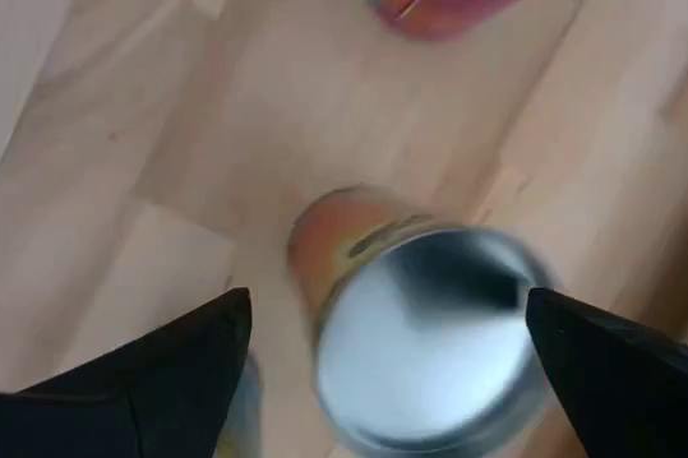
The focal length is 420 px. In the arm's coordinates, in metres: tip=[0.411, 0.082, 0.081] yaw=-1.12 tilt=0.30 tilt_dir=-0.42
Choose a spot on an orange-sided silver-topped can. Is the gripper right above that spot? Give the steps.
Orange-sided silver-topped can: at (415, 281)
Spot straight below the gripper: (396, 303)
Error right in the picture ≈ 0.004 m
Error up in the picture ≈ 0.007 m
Picture right, in the arm's axes = (cos(yaw), sin(yaw)) = (cos(-1.12), sin(-1.12)) = (0.436, -0.900)
Picture up, in the arm's axes = (-sin(yaw), cos(yaw)) = (0.900, 0.436)
Move = error right × picture right + error up × picture up = 0.004 × (0.436, -0.900) + 0.007 × (0.900, 0.436) = (0.008, -0.001) m
New position = tip + move = (0.411, 0.082) + (0.008, -0.001) = (0.419, 0.081) m
Distance to move = √(0.008² + (-0.001)²) = 0.008 m
Lined up (within 0.02 m)? 0.008 < 0.02, so yes
